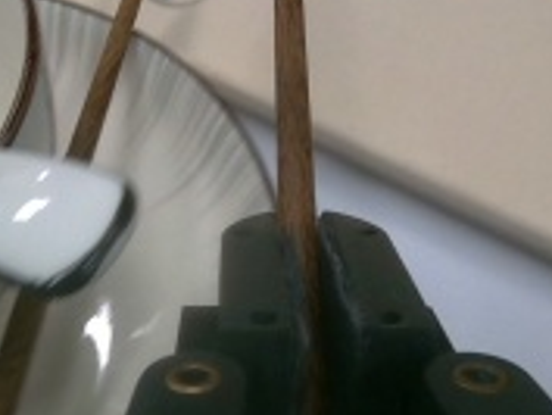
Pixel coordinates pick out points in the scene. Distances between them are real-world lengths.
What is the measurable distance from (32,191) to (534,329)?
14.0cm

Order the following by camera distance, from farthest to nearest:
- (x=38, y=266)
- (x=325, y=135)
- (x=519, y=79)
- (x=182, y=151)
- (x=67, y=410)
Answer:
(x=519, y=79) > (x=325, y=135) > (x=182, y=151) > (x=67, y=410) > (x=38, y=266)

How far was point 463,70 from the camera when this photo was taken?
22.5 cm

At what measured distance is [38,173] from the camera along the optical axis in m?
0.08

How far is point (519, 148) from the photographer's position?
0.685 ft

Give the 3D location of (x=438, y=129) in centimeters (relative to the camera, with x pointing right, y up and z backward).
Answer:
(4.9, 2.4, -21.0)

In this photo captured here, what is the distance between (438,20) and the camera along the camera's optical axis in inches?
9.36

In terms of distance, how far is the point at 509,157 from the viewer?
0.21 m

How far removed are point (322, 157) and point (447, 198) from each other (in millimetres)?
37

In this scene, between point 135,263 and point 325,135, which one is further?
point 325,135

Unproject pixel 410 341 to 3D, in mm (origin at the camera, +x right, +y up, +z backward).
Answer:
(15, -15, -76)

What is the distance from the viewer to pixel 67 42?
0.18 m

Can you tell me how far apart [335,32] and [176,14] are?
53mm

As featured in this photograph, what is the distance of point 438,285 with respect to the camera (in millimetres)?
181

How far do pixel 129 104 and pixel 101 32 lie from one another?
0.068 ft

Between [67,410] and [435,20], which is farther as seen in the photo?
[435,20]

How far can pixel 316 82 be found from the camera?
21.6 cm

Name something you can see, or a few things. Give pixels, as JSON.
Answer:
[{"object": "dark wooden chopstick", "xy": [288, 42]}]
